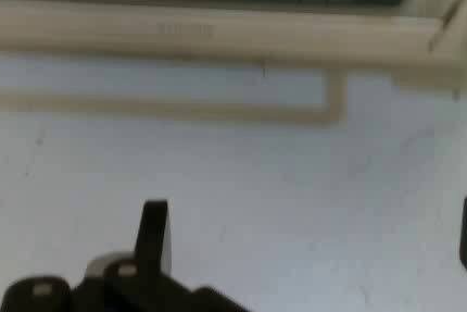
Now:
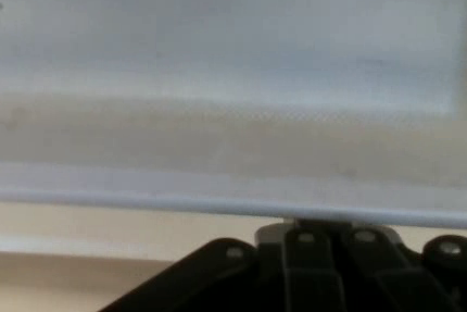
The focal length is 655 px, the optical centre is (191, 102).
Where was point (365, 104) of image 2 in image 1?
[286, 199]
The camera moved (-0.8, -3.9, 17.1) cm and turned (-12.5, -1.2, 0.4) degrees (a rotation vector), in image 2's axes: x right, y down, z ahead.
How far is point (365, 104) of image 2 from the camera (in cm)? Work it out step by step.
Match in image 1: (286, 199)
Lens distortion: small
Corrected for the turn = (286, 199) rotated by (12.5, 1.2, -0.4) degrees = (299, 55)
Shift in x = 299 − 365 = -66 px
Pixels from centre = 299 − 191 = 108 px
Depth = (focal length × move right − pixels from centre × move ahead) ÷ shift = (655 × (-0.8) − 108 × 17.1) ÷ (-66) = (-524 − 1846.8) ÷ (-66) = -2370.8 ÷ (-66) = 35.9 cm
